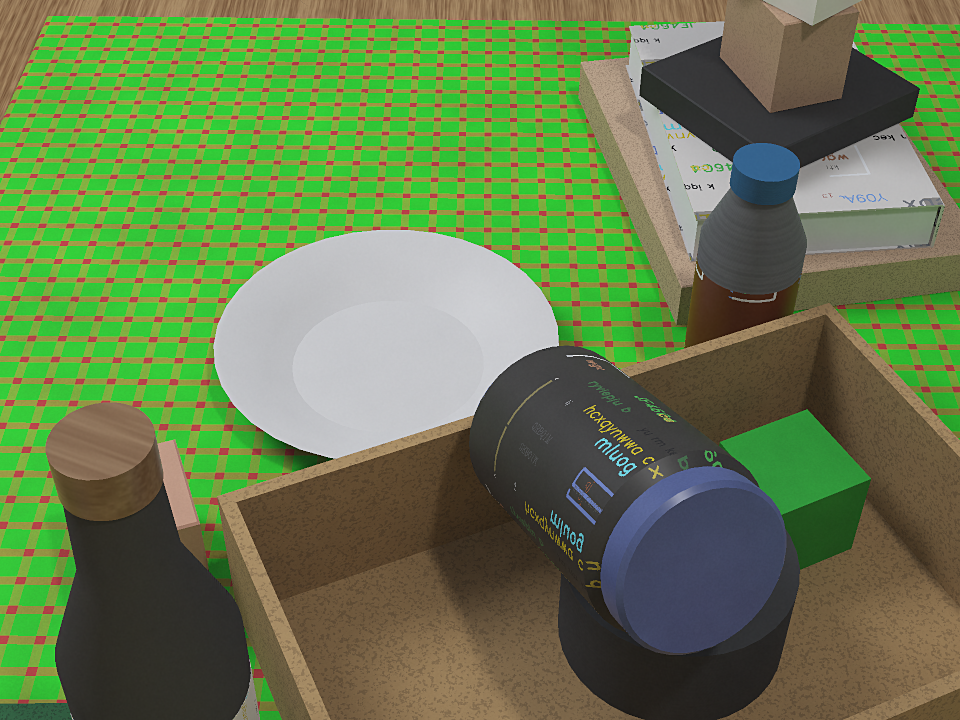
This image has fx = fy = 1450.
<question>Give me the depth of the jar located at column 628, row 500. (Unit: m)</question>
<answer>approximately 0.504 m</answer>
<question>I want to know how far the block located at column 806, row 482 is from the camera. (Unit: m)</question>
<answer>approximately 0.637 m</answer>
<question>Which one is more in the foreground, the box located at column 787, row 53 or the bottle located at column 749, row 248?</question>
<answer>the bottle</answer>
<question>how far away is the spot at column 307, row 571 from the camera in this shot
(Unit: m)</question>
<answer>approximately 0.643 m</answer>
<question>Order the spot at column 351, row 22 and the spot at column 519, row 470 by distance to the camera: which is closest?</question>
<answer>the spot at column 519, row 470</answer>
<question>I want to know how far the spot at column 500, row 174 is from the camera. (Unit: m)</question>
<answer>approximately 0.888 m</answer>
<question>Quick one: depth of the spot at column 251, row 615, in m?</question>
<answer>approximately 0.602 m</answer>
